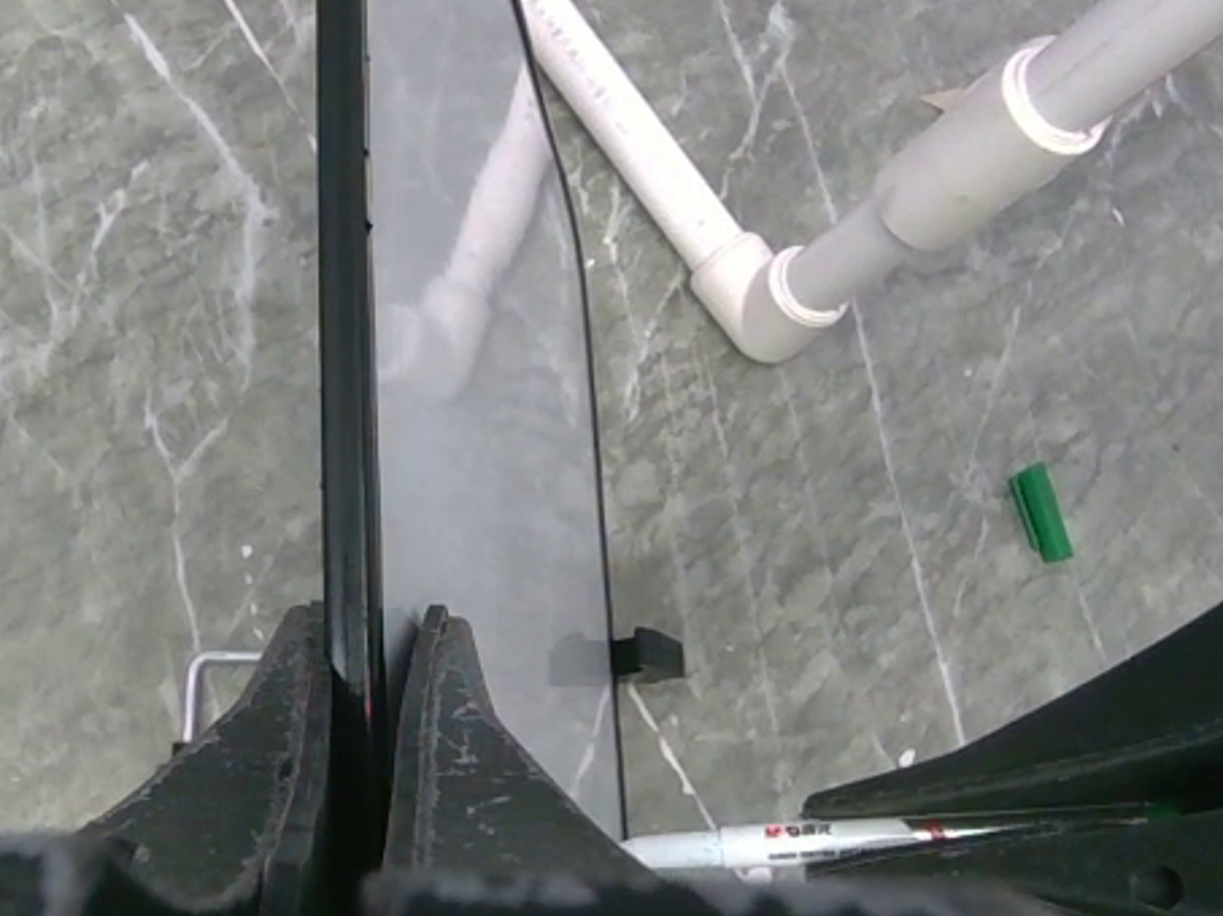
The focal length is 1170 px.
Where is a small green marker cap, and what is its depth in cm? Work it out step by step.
Location: (1035, 493)
Edge pixels: (1023, 467), (1058, 561)
Span in the image = sqrt((1058 - 1023)^2 + (561 - 467)^2) = 100 px
Physical span ≈ 4.1 cm
Distance = focal length * physical span / span in the image = 1170 * 4.1 / 100 = 48.0 cm
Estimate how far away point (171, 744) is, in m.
0.389
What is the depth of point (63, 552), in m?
0.399
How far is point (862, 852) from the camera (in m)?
0.265
